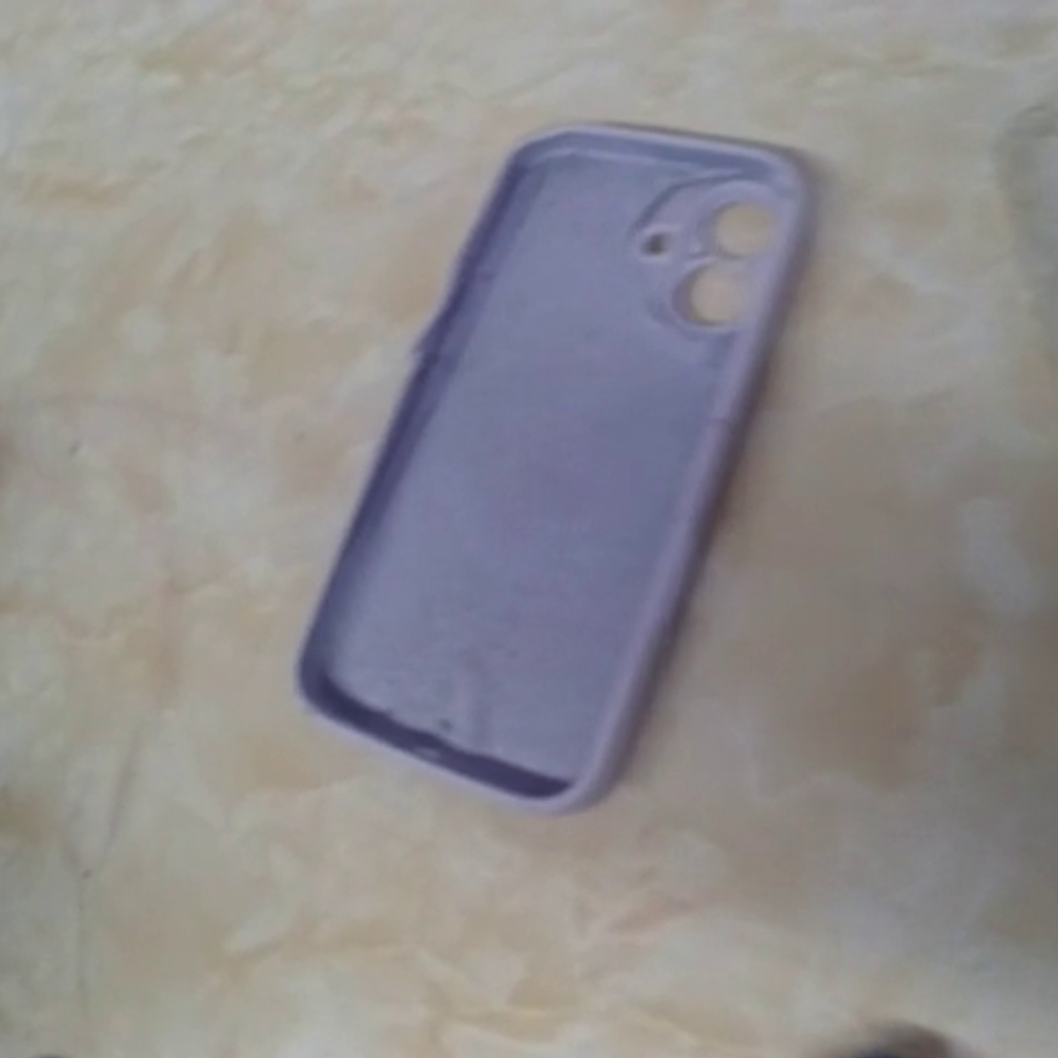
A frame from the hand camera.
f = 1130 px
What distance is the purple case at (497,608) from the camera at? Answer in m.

0.240 metres

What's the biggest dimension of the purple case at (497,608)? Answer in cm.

15.1 centimetres

